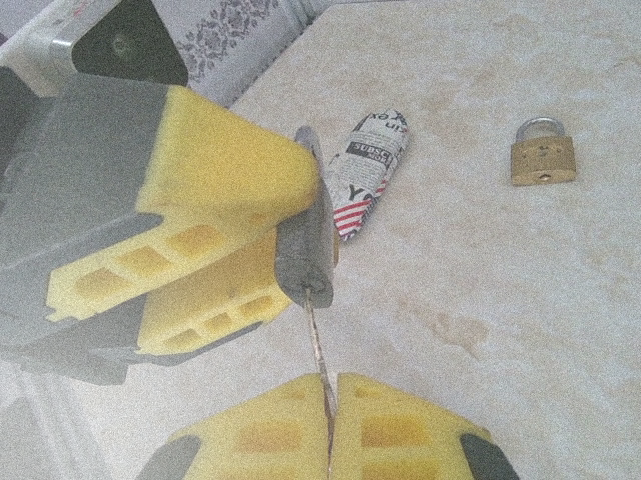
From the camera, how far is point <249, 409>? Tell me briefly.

Close to 72 millimetres.

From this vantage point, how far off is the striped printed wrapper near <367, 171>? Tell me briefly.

It's roughly 386 millimetres from the lens.

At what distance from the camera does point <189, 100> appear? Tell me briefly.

It's roughly 88 millimetres from the lens.

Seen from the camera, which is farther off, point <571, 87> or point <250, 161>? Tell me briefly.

That's point <571, 87>.

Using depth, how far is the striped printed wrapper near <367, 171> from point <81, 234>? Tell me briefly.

About 333 millimetres apart.

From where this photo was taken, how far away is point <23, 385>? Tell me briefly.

Approximately 479 millimetres.

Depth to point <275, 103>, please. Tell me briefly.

That's 601 millimetres.

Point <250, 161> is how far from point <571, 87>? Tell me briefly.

409 millimetres or so.

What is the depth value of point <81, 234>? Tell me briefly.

Point <81, 234> sits about 73 millimetres away.

